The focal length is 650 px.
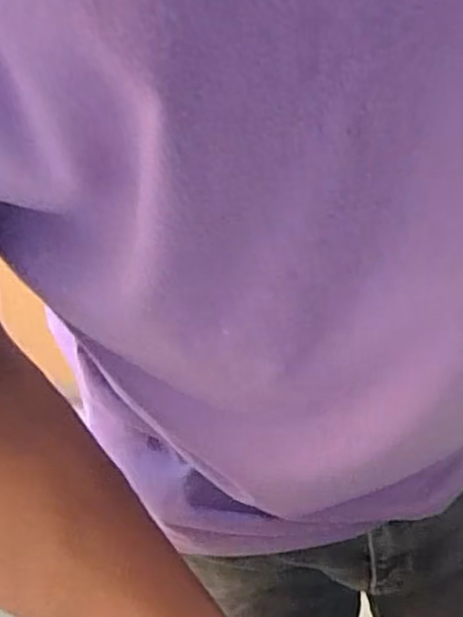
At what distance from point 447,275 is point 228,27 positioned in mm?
105

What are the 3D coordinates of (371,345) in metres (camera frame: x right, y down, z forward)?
(0.055, 0.015, 0.250)

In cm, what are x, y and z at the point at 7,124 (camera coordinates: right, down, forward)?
(-5.8, -4.6, 20.5)

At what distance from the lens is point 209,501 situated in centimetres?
41.9

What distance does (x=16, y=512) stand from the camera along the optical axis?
0.284 m

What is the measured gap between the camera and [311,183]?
20.1 centimetres

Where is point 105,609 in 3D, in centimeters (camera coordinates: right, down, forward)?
(-5.6, 13.3, 27.6)

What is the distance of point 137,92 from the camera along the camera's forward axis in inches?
6.70

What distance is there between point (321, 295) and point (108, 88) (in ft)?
0.315

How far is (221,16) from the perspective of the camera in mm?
160

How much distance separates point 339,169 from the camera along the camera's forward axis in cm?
19.8

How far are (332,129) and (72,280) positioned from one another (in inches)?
5.13

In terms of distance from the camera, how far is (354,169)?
199 mm

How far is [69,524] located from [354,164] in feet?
0.642

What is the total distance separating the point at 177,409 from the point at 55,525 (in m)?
0.082

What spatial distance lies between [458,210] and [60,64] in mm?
114

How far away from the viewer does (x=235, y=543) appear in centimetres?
42.5

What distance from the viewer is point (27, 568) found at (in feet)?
0.928
